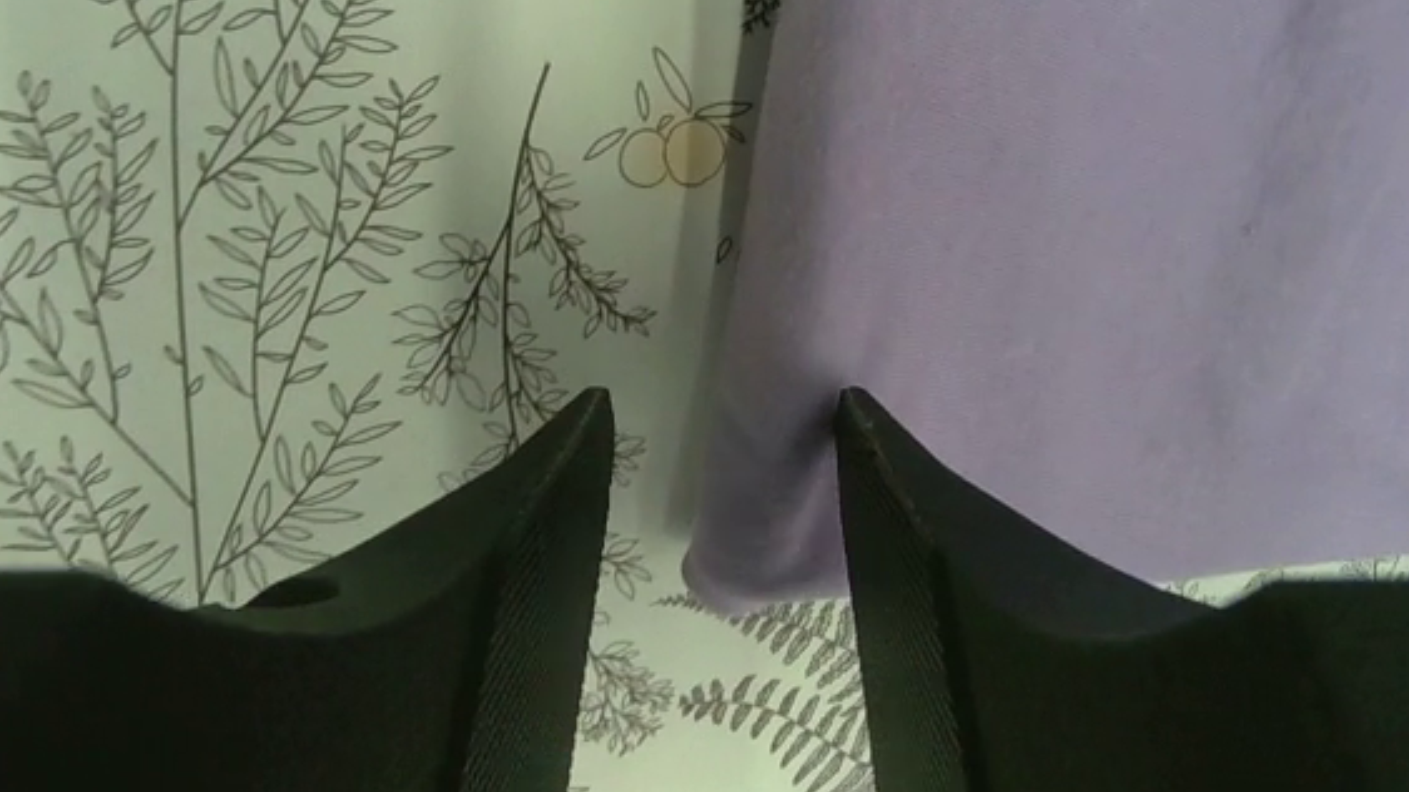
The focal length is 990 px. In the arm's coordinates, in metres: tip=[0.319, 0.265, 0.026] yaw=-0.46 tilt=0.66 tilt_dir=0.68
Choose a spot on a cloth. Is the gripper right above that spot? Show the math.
Cloth: at (1144, 156)
Where the gripper would land: (708, 392)
Error right in the picture ≈ 0.073 m
Error up in the picture ≈ 0.035 m
Picture right, in the arm's axes = (cos(yaw), sin(yaw)) = (cos(-0.46), sin(-0.46)) = (0.896, -0.444)
Picture up, in the arm's axes = (-sin(yaw), cos(yaw)) = (0.444, 0.896)
Move = error right · picture right + error up · picture up = 0.073 · (0.896, -0.444) + 0.035 · (0.444, 0.896) = (0.081, -0.001) m
New position = tip + move = (0.319, 0.265) + (0.081, -0.001) = (0.400, 0.264) m
Distance to move = √(0.081² + (-0.001)²) = 0.081 m
Lined up (within 0.02 m)? 0.081 ≥ 0.02, so no
